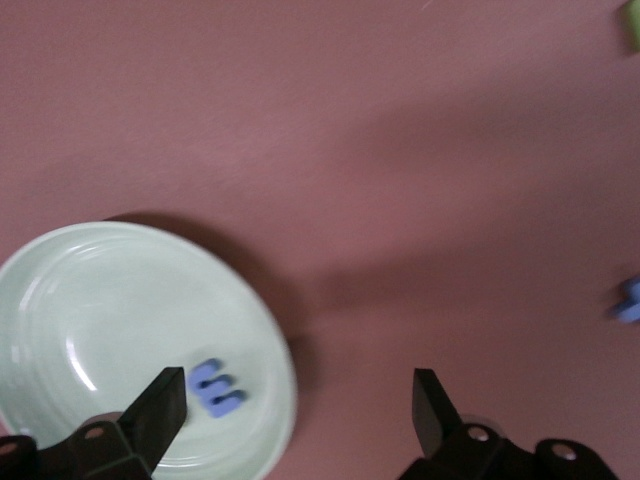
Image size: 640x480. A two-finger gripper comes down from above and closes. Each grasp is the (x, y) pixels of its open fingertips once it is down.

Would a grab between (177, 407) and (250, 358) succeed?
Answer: Yes

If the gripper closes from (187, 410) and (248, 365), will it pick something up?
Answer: Yes

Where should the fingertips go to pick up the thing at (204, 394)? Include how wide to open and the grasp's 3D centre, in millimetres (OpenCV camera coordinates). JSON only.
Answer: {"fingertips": [[190, 402], [242, 370]], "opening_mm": 45, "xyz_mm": [-70, 92, 250]}

